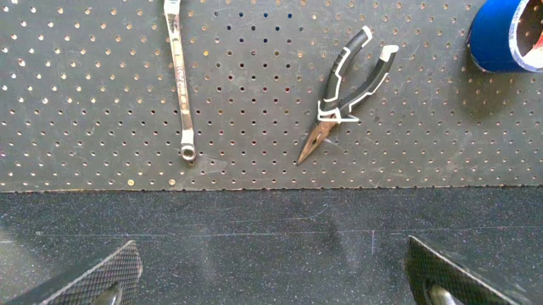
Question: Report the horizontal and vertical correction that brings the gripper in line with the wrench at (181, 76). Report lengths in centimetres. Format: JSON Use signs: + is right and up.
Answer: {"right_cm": -10.7, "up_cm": 1.5}

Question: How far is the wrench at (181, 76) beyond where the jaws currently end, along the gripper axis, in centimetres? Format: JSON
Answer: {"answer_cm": 22.8}

